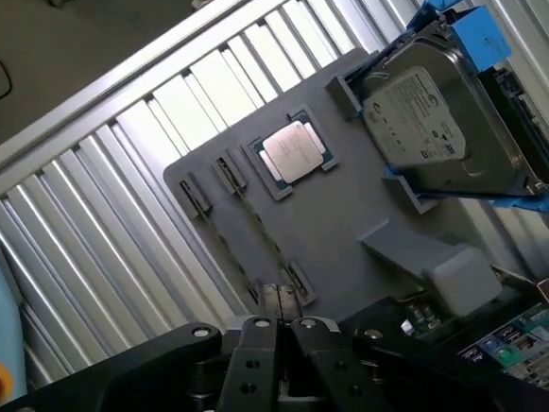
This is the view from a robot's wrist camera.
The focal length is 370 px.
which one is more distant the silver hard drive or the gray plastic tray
My answer is the gray plastic tray.

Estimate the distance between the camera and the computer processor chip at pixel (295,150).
Roughly 309 millimetres from the viewpoint.

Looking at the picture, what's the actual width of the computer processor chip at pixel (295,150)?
Around 49 millimetres, I'd say.

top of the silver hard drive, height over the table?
Its top is 156 millimetres up.

